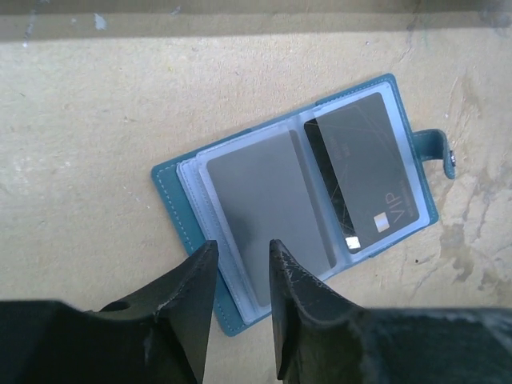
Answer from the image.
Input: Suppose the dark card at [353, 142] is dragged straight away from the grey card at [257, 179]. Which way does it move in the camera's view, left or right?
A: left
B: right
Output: B
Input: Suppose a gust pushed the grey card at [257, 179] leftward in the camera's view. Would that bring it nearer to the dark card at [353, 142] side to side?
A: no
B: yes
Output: A
